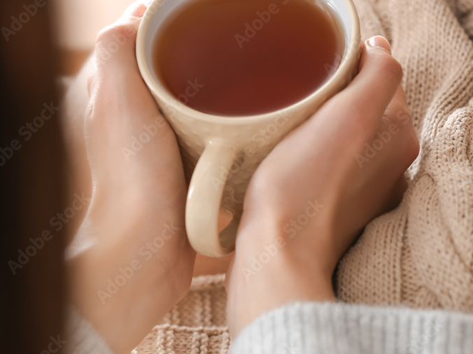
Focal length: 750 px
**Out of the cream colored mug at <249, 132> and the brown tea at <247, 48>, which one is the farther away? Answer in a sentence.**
The brown tea is farther.

